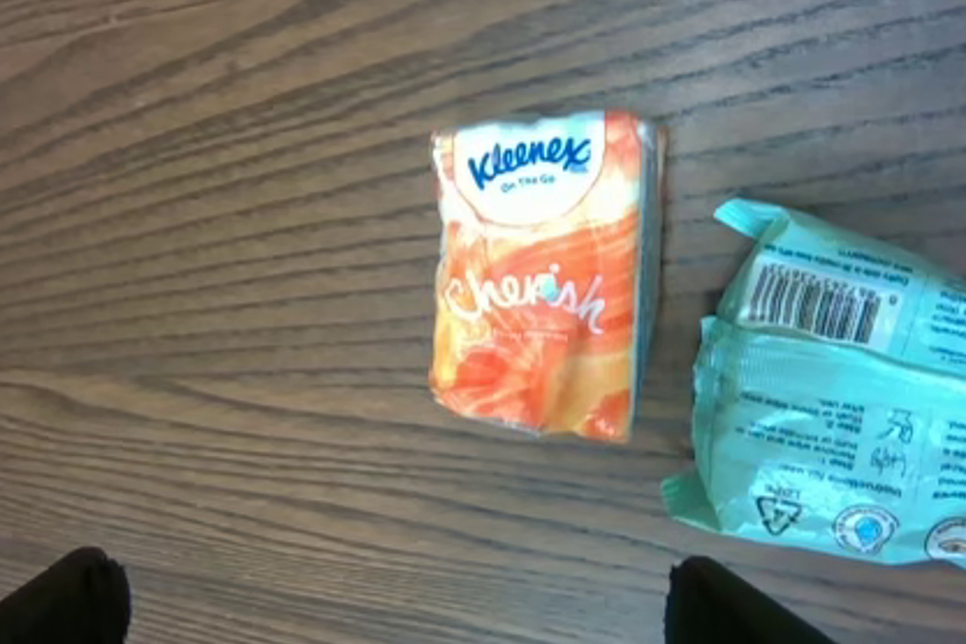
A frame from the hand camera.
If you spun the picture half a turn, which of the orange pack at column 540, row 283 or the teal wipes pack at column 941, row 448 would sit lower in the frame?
the orange pack

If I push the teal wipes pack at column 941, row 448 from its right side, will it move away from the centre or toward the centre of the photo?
toward the centre

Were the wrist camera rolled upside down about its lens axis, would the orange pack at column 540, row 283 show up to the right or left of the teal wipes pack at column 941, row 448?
right

